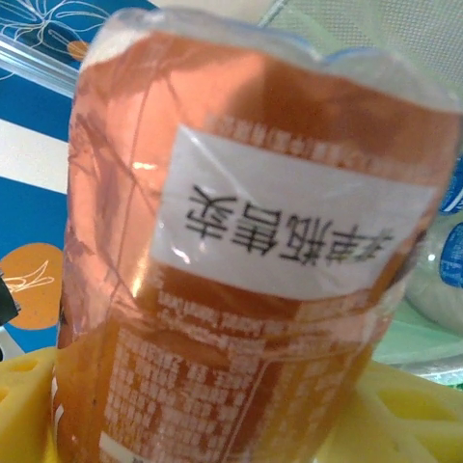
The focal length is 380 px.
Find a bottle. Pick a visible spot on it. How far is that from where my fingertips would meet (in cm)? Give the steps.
Where the fingertips would meet: at (190, 367), depth ≈ 9.4 cm
Bottle: at (451, 285), depth ≈ 36.7 cm
Forward = object depth - fingertip depth = 36.7 - 9.4 = 27.3 cm
Right of the fingertips ≈ 26.0 cm
Down from the fingertips ≈ 1.9 cm
Total distance = sqrt(forward^2 + right^2 + down^2) = sqrt(27.3^2 + 26.0^2 + 1.9^2) = 37.7 cm
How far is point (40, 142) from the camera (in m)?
0.742
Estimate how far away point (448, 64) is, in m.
0.301
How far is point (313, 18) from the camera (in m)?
0.274
